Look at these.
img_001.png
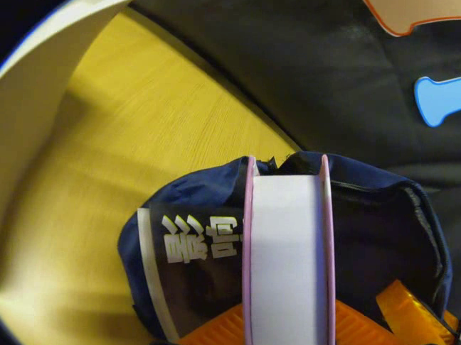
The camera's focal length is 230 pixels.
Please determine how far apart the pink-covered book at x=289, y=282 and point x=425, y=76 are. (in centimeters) 40.3 cm
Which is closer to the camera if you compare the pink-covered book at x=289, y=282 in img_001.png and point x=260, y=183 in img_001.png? the pink-covered book at x=289, y=282 in img_001.png
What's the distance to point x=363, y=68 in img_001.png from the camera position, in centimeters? 29.1 cm
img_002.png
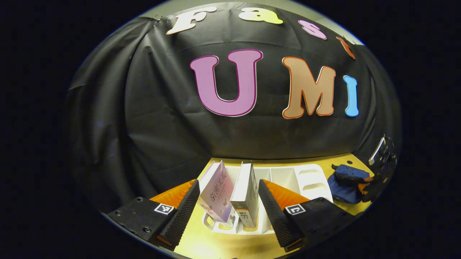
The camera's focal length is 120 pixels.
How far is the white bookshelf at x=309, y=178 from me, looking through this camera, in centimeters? 26.9 cm
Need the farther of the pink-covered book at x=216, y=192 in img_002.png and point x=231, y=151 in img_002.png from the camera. point x=231, y=151 in img_002.png
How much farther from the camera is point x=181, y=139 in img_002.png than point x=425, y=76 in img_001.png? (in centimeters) 35.7 cm
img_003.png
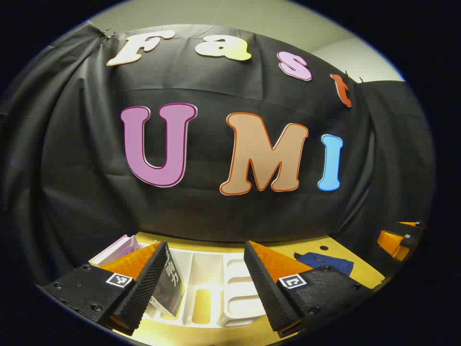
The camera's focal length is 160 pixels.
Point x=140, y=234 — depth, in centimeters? 59.2 cm
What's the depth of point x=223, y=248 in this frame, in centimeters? 60.2 cm
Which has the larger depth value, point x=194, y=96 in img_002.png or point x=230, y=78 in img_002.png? point x=194, y=96 in img_002.png
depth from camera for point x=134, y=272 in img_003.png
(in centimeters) 7.0 cm
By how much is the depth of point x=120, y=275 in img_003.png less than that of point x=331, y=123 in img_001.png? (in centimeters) 33.5 cm
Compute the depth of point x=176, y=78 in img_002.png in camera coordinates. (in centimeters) 46.3 cm
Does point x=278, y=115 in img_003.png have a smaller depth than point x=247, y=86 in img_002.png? no
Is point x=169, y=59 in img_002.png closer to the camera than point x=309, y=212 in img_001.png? no
